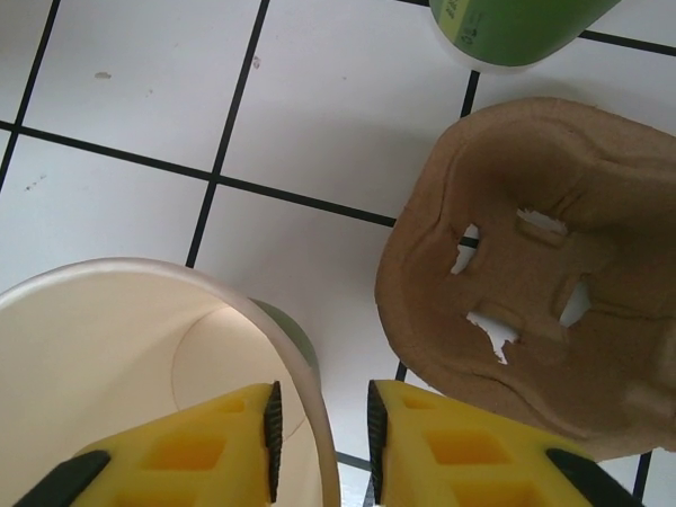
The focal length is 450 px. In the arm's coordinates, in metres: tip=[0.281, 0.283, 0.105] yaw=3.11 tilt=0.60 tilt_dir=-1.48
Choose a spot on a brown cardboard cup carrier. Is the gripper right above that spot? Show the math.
Brown cardboard cup carrier: pixel (541, 282)
Going straight down, the gripper lands at: (325, 405)
Gap right in the picture ≈ 0.081 m
Gap up in the picture ≈ 0.028 m
Picture right, in the arm's axes = (cos(yaw), sin(yaw)) = (cos(3.11), sin(3.11)) = (-1.000, 0.032)
Picture up, in the arm's axes = (-sin(yaw), cos(yaw)) = (-0.032, -1.000)
Move = gap right × picture right + gap up × picture up = 0.081 × (-1.000, 0.032) + 0.028 × (-0.032, -1.000) = (-0.082, -0.025) m
Goal = tip + move = (0.281, 0.283) + (-0.082, -0.025) = (0.199, 0.258) m
Distance to move = √((-0.082)² + (-0.025)²) = 0.086 m
Lined up (within 0.02 m)? 0.086 ≥ 0.02, so no
